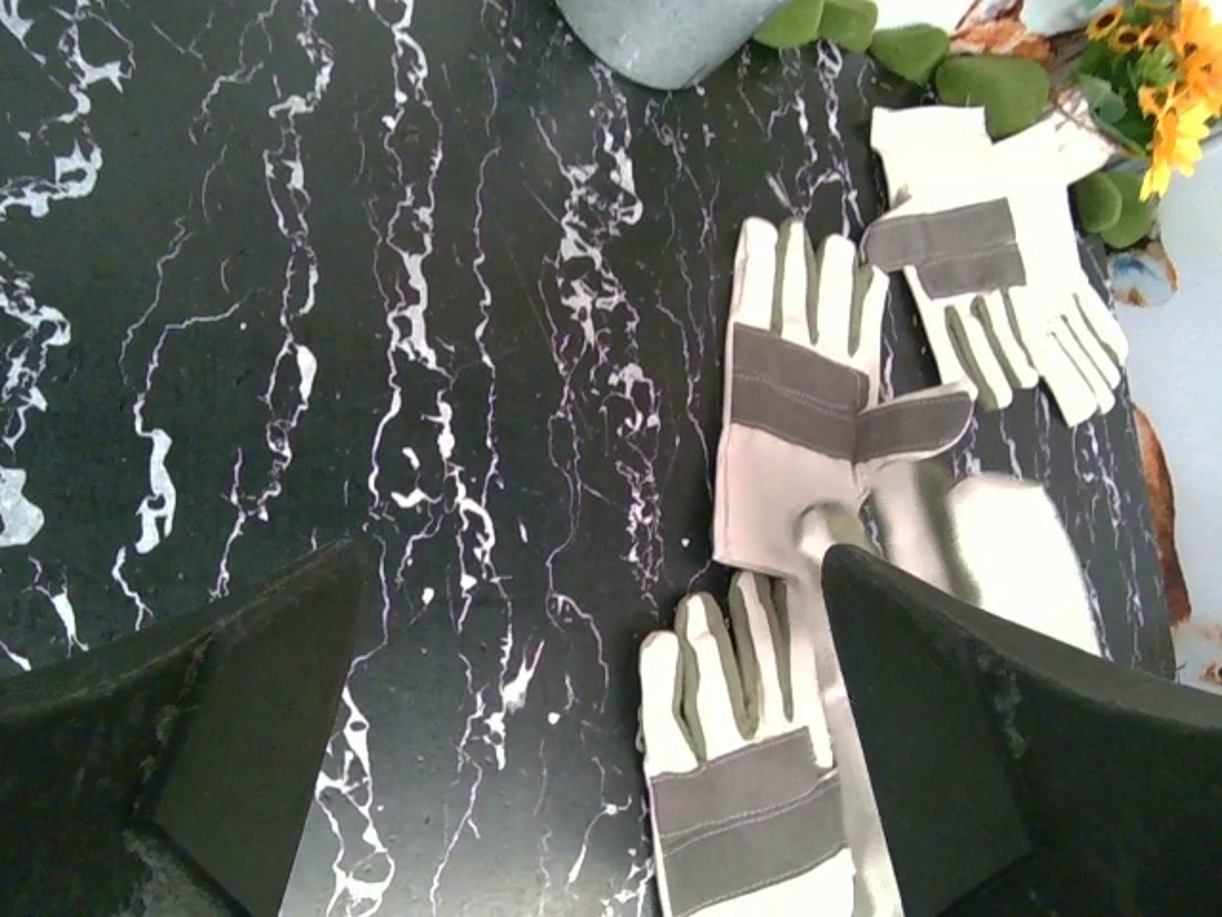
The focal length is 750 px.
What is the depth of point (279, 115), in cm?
37.2
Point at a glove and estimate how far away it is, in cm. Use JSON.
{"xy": [978, 230], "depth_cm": 61.2}
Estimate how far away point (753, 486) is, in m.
0.46
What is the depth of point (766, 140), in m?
0.54
